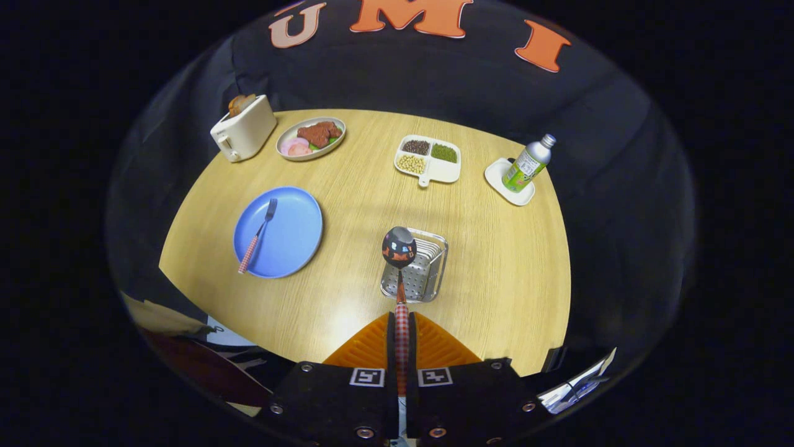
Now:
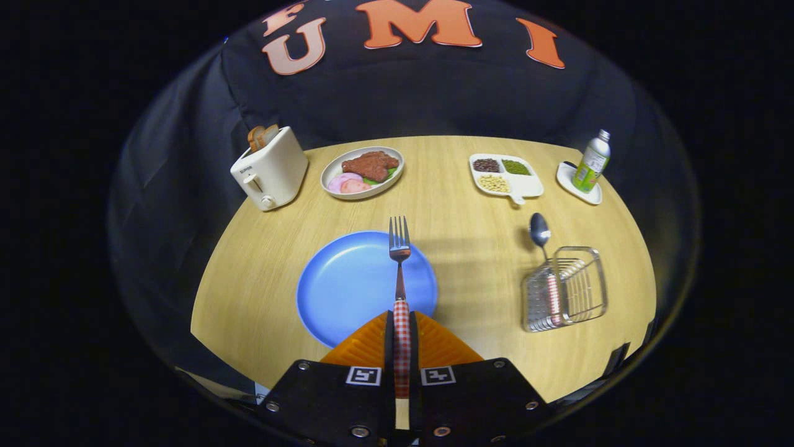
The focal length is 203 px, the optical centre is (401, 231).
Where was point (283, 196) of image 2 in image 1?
[247, 152]
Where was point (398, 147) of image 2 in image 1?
[351, 119]
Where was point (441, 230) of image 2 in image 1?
[347, 195]
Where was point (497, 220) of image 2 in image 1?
[398, 196]
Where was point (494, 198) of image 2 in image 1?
[406, 177]
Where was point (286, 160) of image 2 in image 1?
[254, 124]
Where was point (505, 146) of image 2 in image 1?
[451, 133]
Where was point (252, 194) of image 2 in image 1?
[224, 149]
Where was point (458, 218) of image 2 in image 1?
[364, 188]
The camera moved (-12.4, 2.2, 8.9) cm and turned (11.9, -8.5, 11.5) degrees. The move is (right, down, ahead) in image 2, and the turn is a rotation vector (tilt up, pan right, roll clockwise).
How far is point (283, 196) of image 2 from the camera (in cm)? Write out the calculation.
Same point in image 1: (247, 152)
Lens distortion: too large to triangulate
Depth ≈ 40.4 cm
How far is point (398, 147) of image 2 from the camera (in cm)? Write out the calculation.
Same point in image 1: (351, 119)
Lens distortion: too large to triangulate
Depth ≈ 53.8 cm
